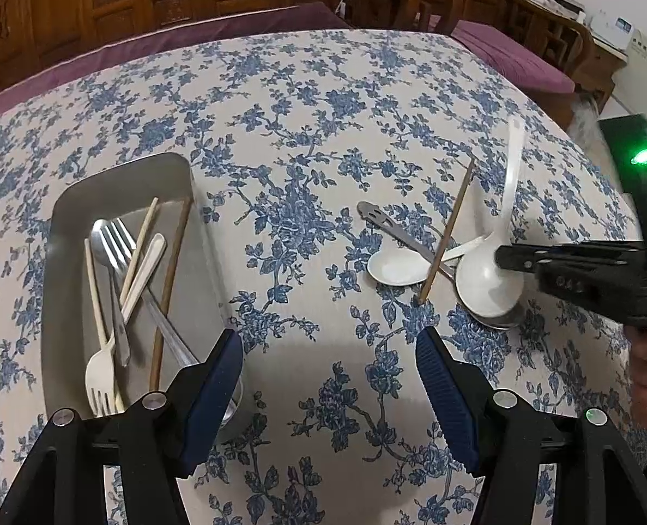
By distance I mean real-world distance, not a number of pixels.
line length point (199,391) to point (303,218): 20.7 cm
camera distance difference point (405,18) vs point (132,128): 27.1 cm
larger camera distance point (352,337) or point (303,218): point (303,218)
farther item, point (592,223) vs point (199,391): point (592,223)
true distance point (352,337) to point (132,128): 34.9 cm
